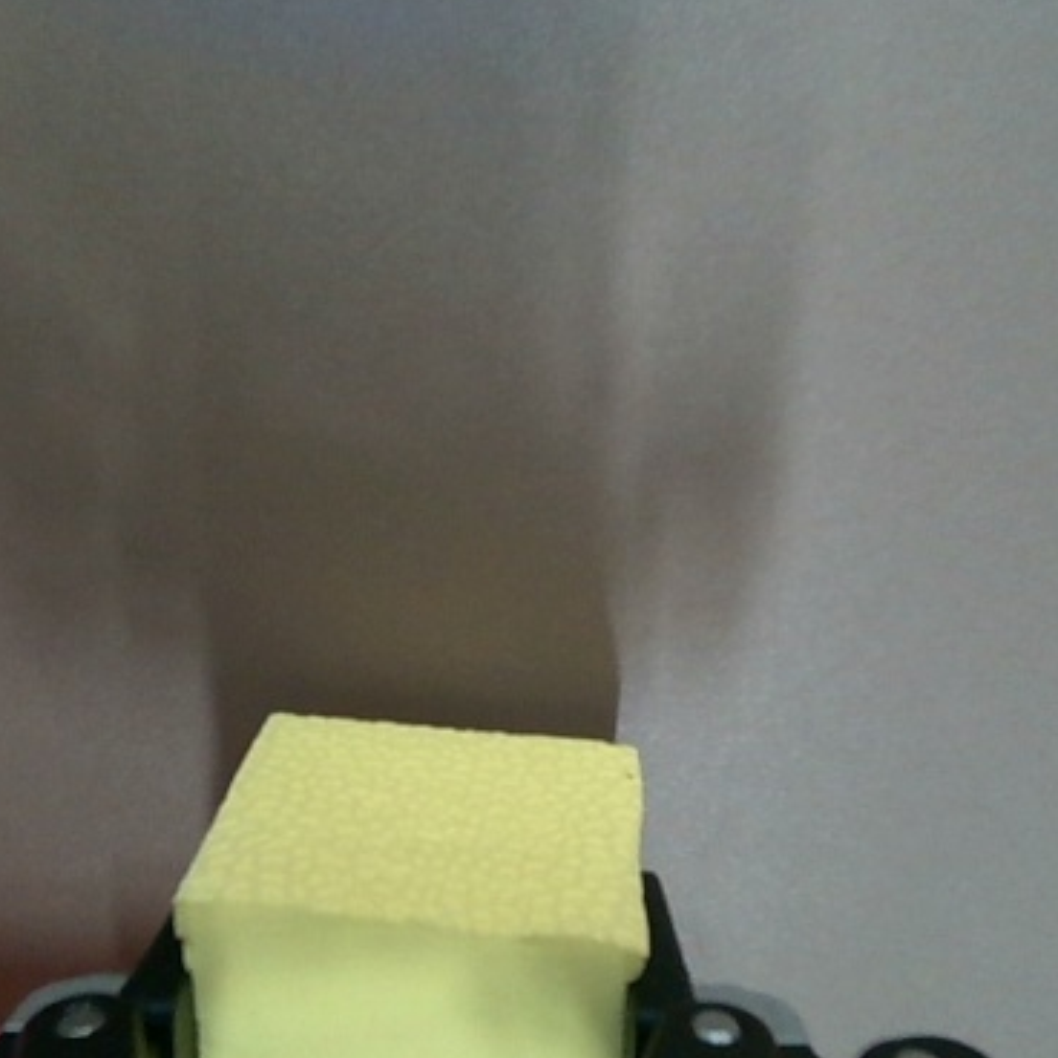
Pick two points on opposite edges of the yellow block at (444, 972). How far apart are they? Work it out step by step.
True span ≈ 4.8 cm
Endpoints: (189, 967), (632, 976)
Apparent span = √((632 − 189)² + (976 − 967)²) = 443 px
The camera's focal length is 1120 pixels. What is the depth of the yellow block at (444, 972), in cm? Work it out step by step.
Depth = focal length × true span ÷ apparent span = 1120 × 4.8 ÷ 443 = 12.1 cm
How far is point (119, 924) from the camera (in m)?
0.202
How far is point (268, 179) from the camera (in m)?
0.170
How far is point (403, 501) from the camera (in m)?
0.181
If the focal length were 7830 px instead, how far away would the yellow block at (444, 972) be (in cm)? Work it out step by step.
Depth = focal length × true span ÷ apparent span = 7830 × 4.8 ÷ 443 = 84.8 cm
